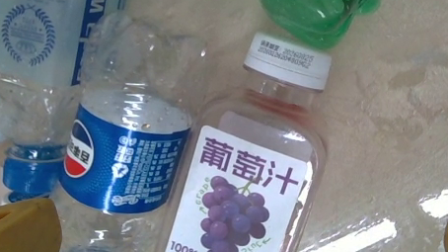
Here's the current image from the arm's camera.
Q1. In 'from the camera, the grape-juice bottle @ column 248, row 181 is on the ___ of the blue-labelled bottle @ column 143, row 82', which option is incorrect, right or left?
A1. Left.

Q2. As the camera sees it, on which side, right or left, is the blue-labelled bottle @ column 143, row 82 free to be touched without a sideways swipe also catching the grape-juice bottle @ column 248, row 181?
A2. Left.

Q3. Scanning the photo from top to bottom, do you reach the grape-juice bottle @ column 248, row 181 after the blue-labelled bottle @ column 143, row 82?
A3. Yes.

